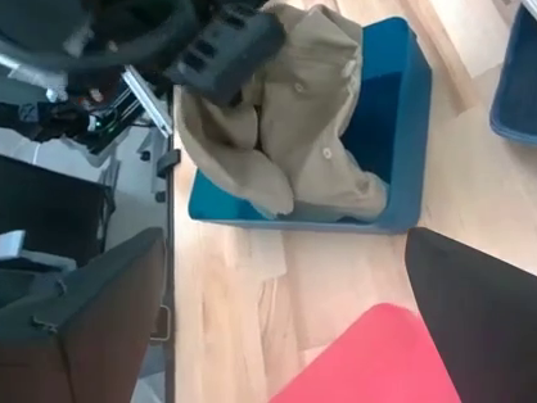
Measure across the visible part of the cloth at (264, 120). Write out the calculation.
Real span ≈ 12.6 cm
Endpoints: (179, 134), (353, 107)
Span in the image = √((353 - 179)² + (134 - 107)²) = 176 px
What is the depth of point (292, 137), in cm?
33.7
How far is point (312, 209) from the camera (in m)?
0.337
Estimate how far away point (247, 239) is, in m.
0.503
